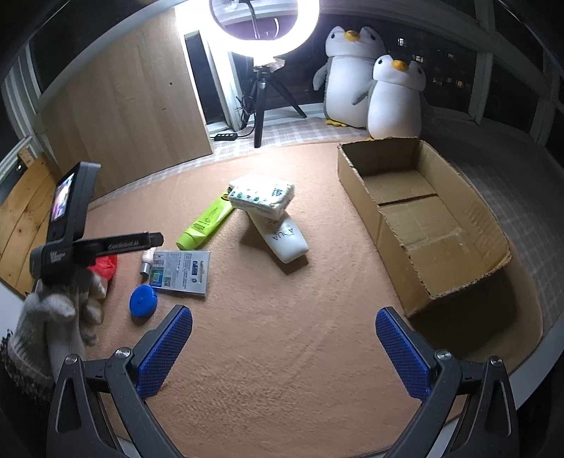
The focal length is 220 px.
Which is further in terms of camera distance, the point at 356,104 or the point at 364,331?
the point at 356,104

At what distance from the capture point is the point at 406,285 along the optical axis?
0.194 m

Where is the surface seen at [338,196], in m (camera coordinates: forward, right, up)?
(0.322, 0.085, 0.074)

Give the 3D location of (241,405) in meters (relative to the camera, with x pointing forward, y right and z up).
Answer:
(0.178, -0.043, -0.167)

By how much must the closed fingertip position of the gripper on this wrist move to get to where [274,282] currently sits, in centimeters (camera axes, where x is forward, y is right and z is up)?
(12.8, -1.1, -0.8)

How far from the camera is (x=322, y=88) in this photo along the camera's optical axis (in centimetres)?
48.0

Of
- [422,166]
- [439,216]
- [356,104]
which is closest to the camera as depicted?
[439,216]

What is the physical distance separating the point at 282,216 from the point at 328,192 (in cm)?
10.1

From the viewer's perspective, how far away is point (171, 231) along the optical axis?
1.109ft

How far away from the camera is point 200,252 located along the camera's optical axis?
272 millimetres

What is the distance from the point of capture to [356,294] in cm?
23.2

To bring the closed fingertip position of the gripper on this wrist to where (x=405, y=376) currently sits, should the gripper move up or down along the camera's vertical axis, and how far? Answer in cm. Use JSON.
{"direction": "down", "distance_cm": 1.9}

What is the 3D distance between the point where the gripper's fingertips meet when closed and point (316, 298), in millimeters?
116

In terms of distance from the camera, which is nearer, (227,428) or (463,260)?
(227,428)

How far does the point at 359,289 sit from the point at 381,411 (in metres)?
0.142

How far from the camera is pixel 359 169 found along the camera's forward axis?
0.333 m

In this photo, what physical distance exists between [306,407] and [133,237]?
0.781ft

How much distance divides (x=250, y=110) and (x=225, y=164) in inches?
6.81

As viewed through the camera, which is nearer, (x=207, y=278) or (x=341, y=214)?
(x=207, y=278)

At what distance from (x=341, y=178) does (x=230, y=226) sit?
18.9cm

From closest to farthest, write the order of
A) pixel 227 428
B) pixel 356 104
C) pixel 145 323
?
pixel 227 428 → pixel 145 323 → pixel 356 104

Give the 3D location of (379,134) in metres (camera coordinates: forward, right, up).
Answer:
(0.361, 0.192, 0.219)

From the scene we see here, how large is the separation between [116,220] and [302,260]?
43.8 centimetres

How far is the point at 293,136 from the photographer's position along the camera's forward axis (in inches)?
18.31

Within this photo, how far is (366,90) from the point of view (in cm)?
33.0

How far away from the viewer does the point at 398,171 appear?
0.333 m

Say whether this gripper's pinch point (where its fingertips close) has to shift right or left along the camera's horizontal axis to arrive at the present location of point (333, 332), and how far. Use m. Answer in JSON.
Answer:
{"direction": "right", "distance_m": 0.053}
